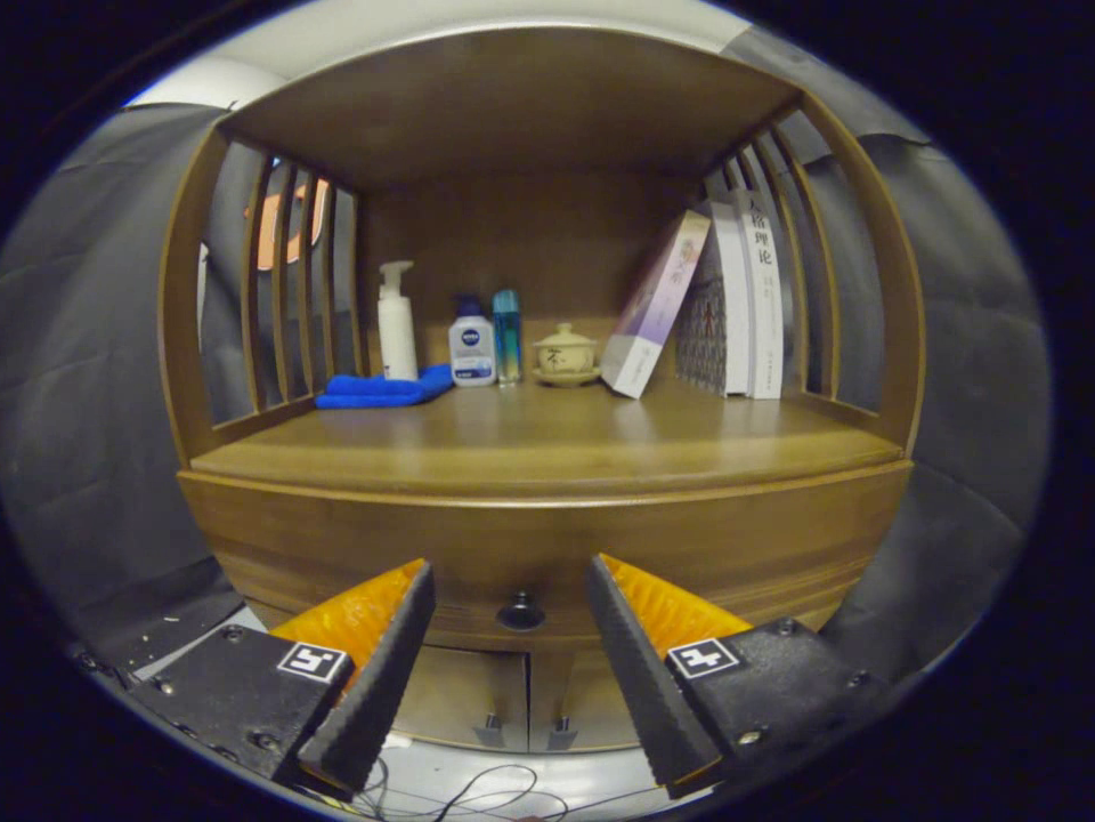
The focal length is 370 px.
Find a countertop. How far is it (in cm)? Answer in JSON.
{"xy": [556, 440], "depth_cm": 24.1}
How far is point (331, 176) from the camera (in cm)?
34.6
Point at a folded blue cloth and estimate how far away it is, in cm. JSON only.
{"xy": [382, 391], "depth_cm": 38.7}
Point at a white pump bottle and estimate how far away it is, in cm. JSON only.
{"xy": [396, 320], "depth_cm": 43.9}
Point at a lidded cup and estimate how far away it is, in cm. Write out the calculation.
Position in the image: (565, 352)
Endpoints: (534, 357), (597, 351)
Apparent size = √((597 − 534)² + (357 − 351)²) = 63 px
Real size ≈ 7.8 cm
Distance = focal length × real size / apparent size = 370 × 7.8 / 63 = 45.8 cm
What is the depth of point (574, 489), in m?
0.169
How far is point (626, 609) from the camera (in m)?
0.099
